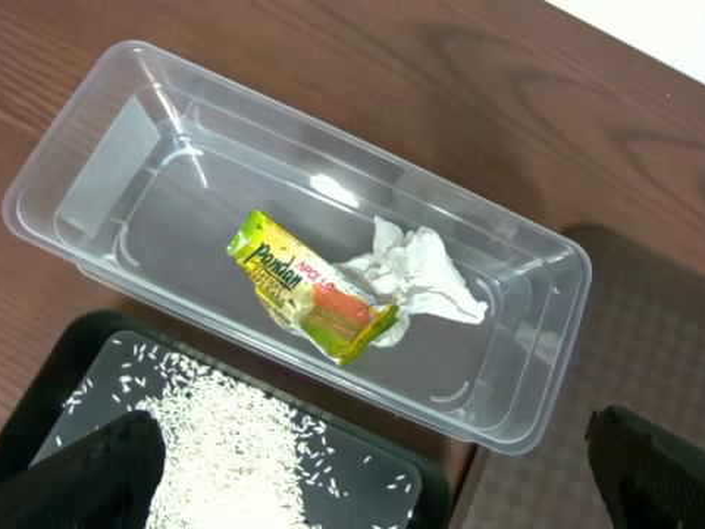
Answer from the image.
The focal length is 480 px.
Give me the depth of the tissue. 33.9cm.
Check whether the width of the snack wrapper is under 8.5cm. Yes.
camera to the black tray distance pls 30.8cm.
